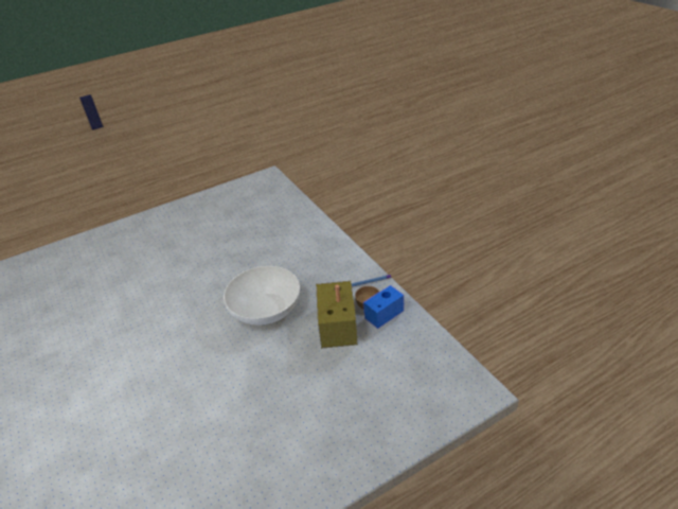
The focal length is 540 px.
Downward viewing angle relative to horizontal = 39°
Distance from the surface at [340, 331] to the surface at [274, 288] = 0.21 meters
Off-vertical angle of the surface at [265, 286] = 52°
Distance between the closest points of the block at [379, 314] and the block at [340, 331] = 0.02 meters
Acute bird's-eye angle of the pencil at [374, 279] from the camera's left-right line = 15°
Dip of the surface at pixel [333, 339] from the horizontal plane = 90°
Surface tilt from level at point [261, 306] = 0°
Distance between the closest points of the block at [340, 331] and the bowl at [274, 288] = 0.03 meters
